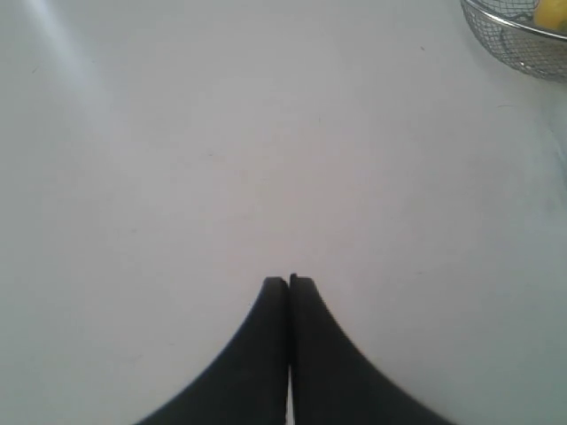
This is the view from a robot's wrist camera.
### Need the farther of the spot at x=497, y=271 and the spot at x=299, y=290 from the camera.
spot at x=497, y=271

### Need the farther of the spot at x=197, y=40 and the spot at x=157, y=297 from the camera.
spot at x=197, y=40

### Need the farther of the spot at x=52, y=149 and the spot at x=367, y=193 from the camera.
spot at x=52, y=149

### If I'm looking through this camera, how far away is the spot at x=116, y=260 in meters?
0.259

